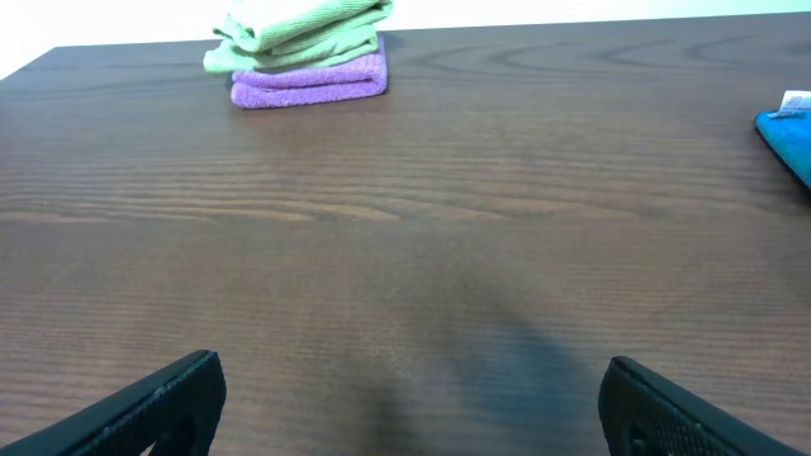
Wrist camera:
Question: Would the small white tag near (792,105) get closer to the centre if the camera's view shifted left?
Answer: no

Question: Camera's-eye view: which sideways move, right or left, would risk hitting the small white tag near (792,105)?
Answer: right

